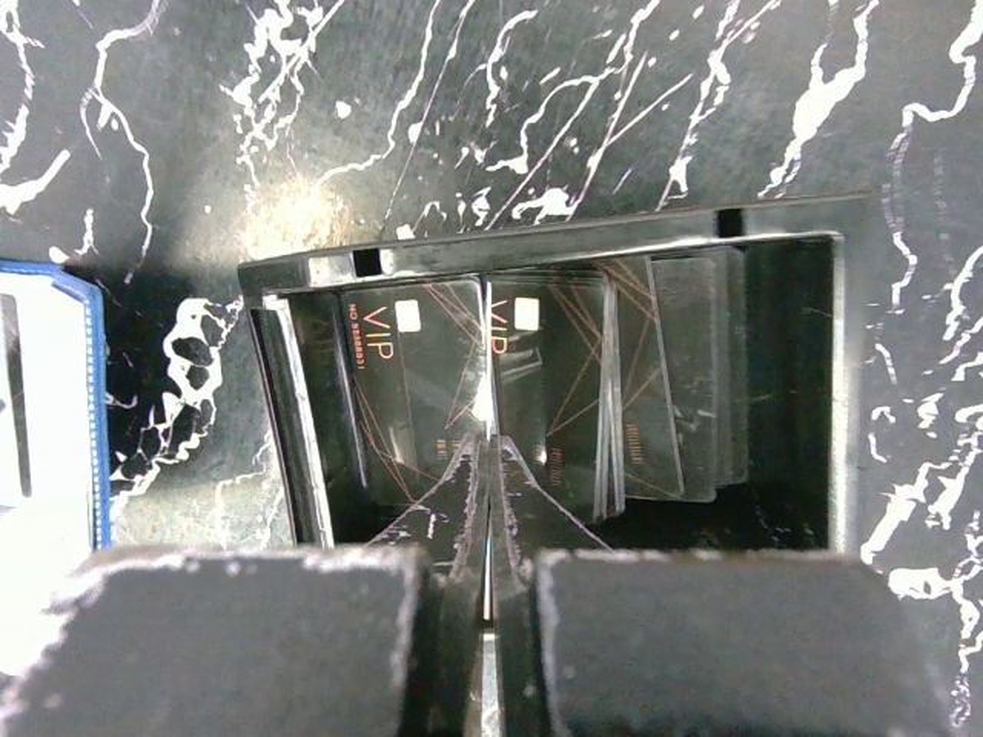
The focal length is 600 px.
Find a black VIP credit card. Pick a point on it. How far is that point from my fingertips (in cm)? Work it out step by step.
Where the fingertips would meet: at (490, 453), depth ~ 14.9 cm
Black VIP credit card: at (418, 360), depth ~ 21.7 cm
Ahead = object depth - fingertip depth = 21.7 - 14.9 = 6.8 cm
Right of the fingertips ~ -2.7 cm
Down from the fingertips ~ -2.5 cm
Straight-line distance = sqrt(ahead**2 + right**2 + down**2) = sqrt(6.8**2 + (-2.7)**2 + (-2.5)**2) = 7.7 cm
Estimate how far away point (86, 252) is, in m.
0.230
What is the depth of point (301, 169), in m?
0.221
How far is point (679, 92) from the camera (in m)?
0.211
